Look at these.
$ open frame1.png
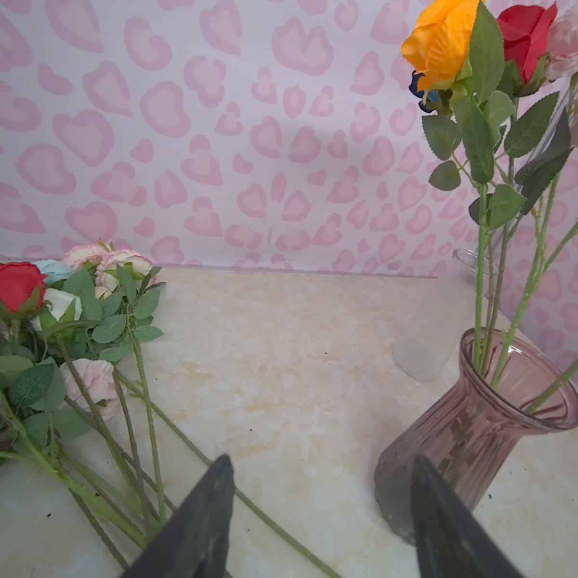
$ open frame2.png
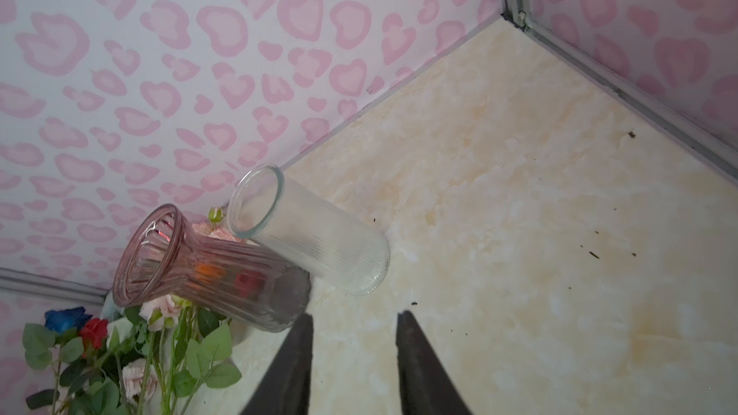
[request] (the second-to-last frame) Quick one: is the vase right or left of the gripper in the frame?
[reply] right
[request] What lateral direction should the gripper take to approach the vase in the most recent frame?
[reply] left
